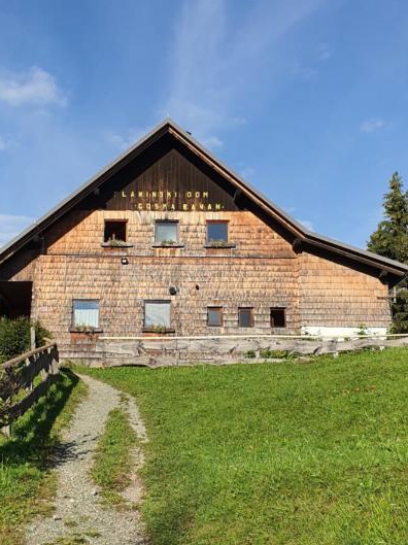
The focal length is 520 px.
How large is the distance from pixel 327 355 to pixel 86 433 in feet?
40.0

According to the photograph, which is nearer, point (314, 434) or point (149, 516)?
point (149, 516)

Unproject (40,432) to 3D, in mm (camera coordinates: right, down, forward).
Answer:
(-3532, 3452, 10948)

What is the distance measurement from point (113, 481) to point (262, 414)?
13.2 ft

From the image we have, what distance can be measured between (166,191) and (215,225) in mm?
2985

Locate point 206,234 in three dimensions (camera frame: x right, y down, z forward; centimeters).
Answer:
(8, -188, 2570)

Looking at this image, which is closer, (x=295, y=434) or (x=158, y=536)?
(x=158, y=536)

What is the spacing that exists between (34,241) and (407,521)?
71.0ft

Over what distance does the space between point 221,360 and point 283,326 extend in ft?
15.2

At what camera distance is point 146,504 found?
7.51m

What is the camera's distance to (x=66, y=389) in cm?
1654

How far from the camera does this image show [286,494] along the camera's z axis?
6.75 m

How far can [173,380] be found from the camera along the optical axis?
18.4m

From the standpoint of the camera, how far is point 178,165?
26.1 metres

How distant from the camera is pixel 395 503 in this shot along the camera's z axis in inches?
232

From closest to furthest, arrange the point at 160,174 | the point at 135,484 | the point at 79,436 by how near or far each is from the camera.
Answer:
the point at 135,484 → the point at 79,436 → the point at 160,174

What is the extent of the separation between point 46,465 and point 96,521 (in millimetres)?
2670

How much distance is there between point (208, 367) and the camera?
839 inches

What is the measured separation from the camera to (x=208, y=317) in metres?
25.1

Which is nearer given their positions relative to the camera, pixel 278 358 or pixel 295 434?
pixel 295 434

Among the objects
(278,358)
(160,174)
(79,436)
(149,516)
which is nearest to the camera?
(149,516)

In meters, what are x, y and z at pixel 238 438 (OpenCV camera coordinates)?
(0.63, 3.13, 9.99)

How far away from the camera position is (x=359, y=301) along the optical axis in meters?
25.3
